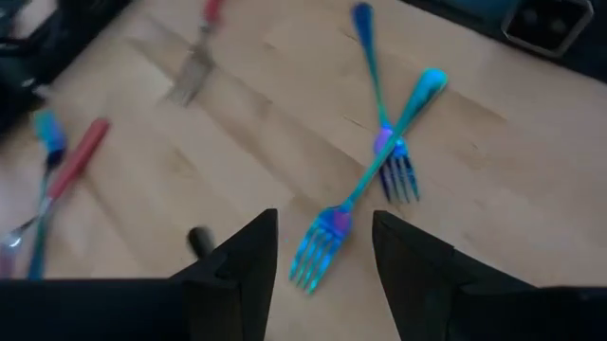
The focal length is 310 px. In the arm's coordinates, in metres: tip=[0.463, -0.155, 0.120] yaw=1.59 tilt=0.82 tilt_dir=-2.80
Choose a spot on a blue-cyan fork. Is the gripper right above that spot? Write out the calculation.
Blue-cyan fork: at (365, 185)
Where the gripper would land: (377, 267)
Gap right in the picture: about -0.003 m
Gap up in the picture: about 0.060 m
Picture right, in the arm's axes = (cos(yaw), sin(yaw)) = (cos(1.59), sin(1.59)) = (-0.019, 1.000)
Picture up, in the arm's axes = (-sin(yaw), cos(yaw)) = (-1.000, -0.019)
Move = gap right * picture right + gap up * picture up = -0.003 * (-0.019, 1.000) + 0.060 * (-1.000, -0.019) = (-0.060, -0.004) m
Target = tip + move = (0.463, -0.155) + (-0.060, -0.004) = (0.403, -0.159) m
Length of the move = sqrt((-0.060)^2 + (-0.004)^2) = 0.060 m
Lined up (within 0.02 m)? 0.060 >= 0.02, so no
